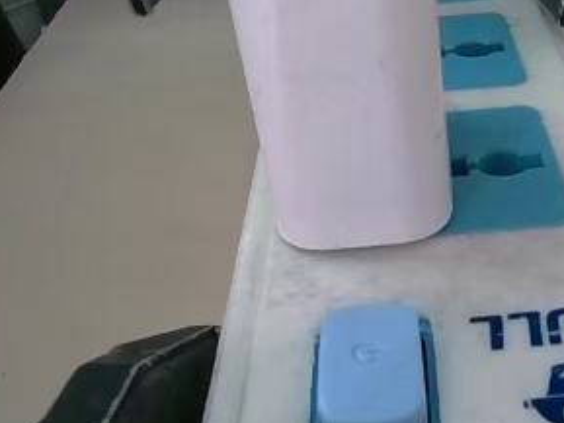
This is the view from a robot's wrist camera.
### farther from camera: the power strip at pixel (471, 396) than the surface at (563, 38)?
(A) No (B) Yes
A

